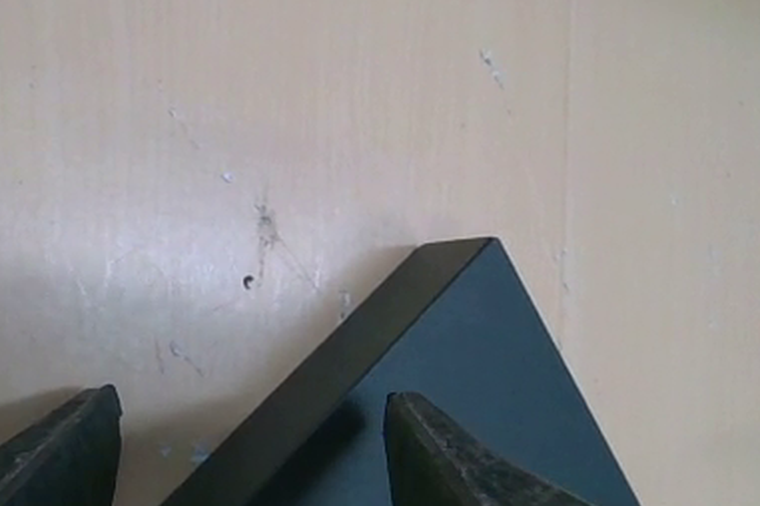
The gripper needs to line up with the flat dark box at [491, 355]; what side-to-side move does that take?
right 5.7 cm
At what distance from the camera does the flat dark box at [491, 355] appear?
roughly 18.8 cm
